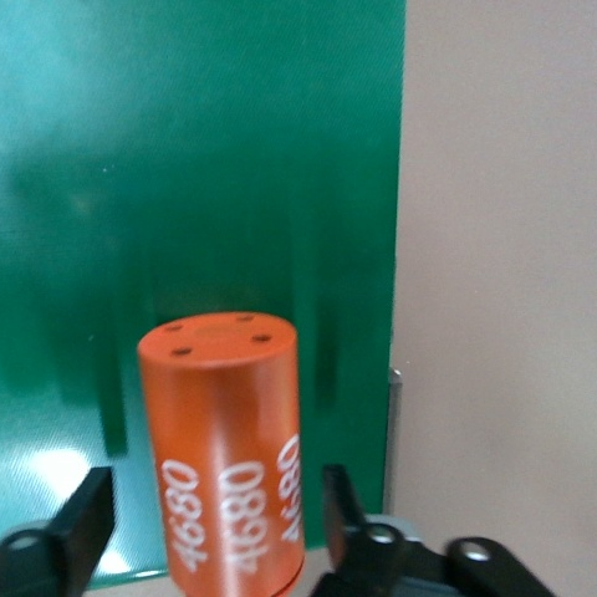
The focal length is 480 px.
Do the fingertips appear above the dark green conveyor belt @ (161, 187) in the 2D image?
No
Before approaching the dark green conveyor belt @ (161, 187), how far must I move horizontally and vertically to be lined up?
Left 1.6 cm, then up 9.8 cm
